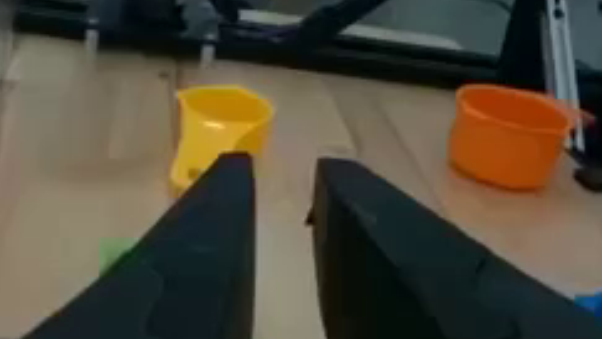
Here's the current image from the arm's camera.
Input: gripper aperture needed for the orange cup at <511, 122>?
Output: 8.0 centimeters
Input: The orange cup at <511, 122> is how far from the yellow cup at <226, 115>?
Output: 21.1 centimeters
